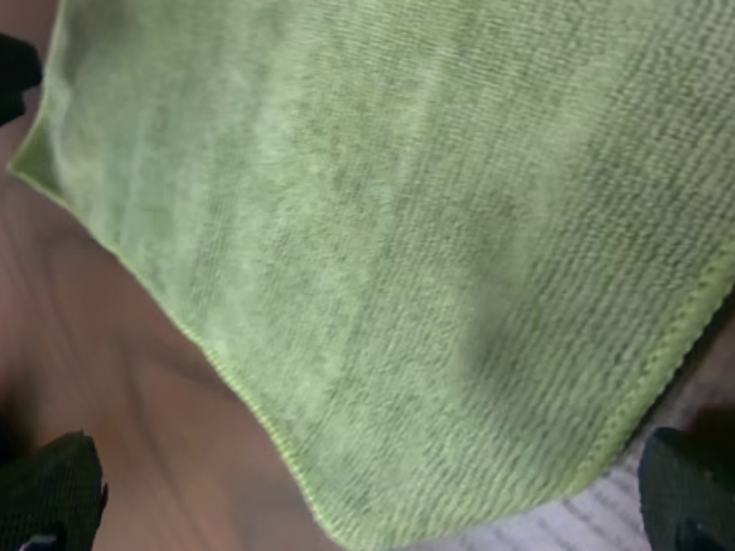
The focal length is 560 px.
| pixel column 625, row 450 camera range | 10.5 centimetres |
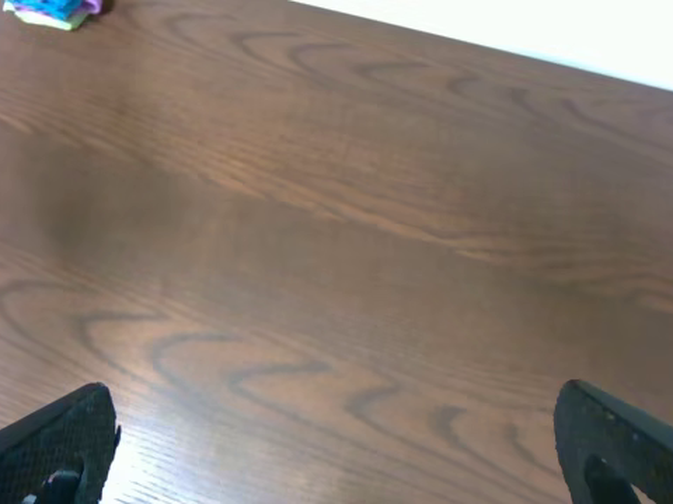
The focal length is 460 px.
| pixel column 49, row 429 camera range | 7.3 centimetres |
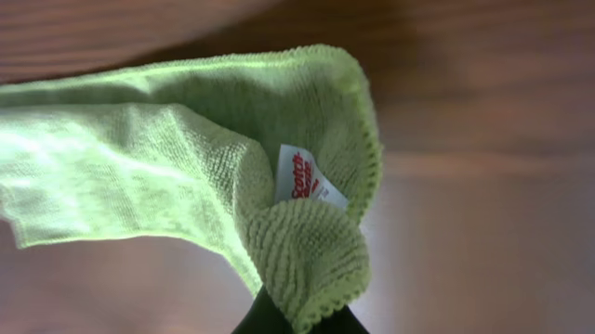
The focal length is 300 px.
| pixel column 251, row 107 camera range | 16.0 centimetres |
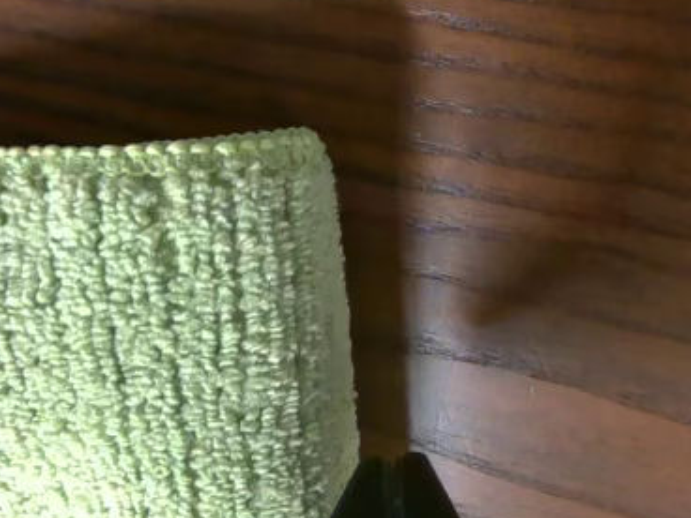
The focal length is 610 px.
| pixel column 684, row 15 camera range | 8.7 centimetres |
